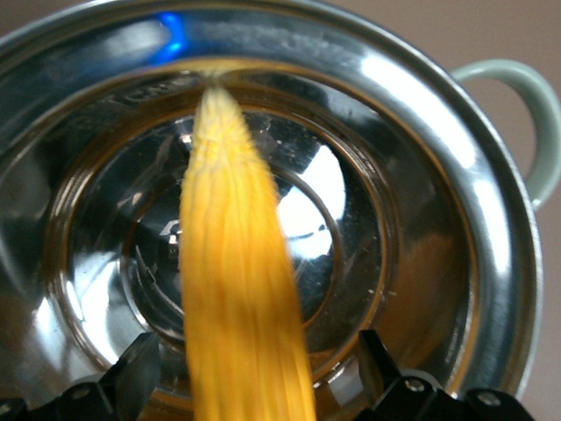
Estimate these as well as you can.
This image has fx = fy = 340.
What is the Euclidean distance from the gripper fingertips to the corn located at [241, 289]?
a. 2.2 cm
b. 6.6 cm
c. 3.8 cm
c. 3.8 cm
